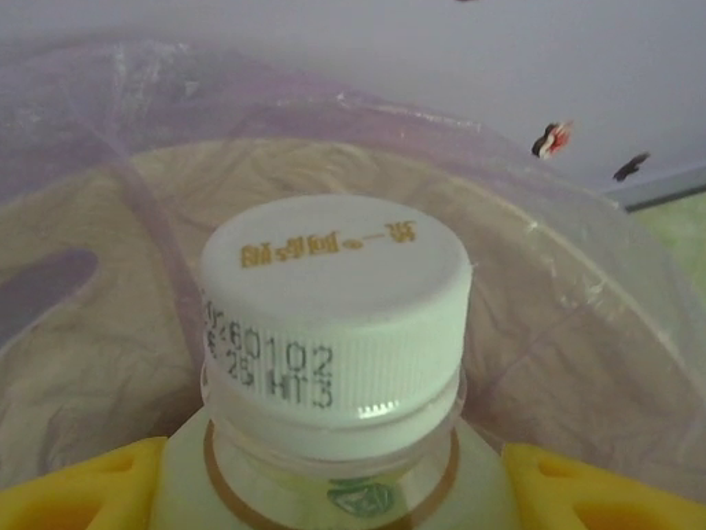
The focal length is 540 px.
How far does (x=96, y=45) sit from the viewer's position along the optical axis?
26.2 cm

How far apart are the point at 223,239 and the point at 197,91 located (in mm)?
134

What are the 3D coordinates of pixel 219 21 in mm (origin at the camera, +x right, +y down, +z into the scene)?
(-69, -126, 276)

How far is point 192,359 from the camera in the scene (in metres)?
0.289

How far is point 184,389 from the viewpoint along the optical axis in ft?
1.010

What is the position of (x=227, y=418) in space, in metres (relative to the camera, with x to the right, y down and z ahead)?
(-0.015, 0.018, 0.064)

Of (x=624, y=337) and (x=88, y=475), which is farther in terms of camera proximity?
(x=624, y=337)

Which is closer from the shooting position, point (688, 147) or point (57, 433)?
point (57, 433)

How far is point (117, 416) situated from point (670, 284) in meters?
0.257

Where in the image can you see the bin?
(659, 396)

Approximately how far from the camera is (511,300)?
0.194m

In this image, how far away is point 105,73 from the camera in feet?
0.568

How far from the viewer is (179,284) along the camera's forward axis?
0.235 m

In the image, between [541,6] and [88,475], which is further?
[541,6]

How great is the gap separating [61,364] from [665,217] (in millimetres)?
573

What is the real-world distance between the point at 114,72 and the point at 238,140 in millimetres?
45

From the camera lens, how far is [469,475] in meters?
0.072

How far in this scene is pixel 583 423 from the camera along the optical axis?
0.641 ft

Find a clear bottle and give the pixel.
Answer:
(337,504)
